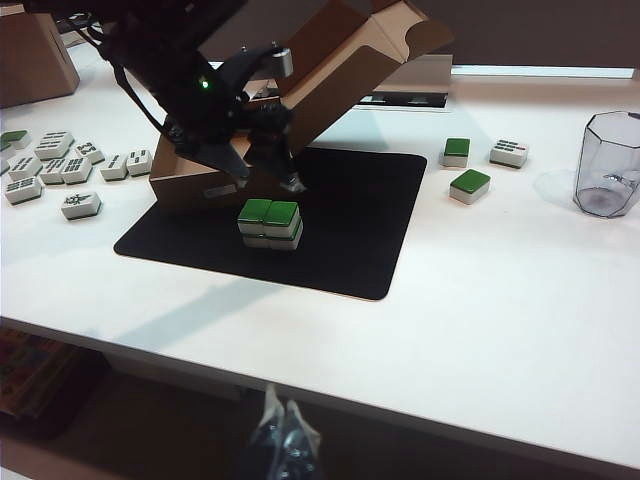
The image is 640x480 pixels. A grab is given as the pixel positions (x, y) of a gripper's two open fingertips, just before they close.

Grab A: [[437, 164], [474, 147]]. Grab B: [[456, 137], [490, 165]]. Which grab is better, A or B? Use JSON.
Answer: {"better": "A", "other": "slips"}

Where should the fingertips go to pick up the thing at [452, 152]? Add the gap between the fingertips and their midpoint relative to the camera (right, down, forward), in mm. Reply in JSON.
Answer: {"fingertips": [[437, 154], [475, 156]], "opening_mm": 53, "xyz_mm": [191, -122, 666]}

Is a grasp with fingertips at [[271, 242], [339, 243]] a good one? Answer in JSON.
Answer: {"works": false, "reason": "finger_hits_object"}

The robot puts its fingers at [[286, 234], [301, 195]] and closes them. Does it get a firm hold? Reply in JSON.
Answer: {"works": false, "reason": "finger_hits_object"}

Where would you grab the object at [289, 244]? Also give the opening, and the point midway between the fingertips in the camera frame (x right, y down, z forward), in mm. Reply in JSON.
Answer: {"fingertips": [[235, 239], [301, 241]], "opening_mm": 83, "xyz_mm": [-69, 2, 550]}

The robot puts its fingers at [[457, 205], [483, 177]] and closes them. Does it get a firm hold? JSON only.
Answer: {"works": true}

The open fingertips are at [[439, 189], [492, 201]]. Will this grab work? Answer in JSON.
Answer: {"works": true}

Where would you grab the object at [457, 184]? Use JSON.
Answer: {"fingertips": [[452, 201], [492, 184]]}

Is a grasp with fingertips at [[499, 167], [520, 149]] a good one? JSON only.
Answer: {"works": true}

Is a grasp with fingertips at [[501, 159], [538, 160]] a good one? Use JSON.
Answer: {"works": false, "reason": "finger_hits_object"}

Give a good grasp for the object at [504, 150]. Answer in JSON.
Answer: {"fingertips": [[482, 146], [541, 166]]}

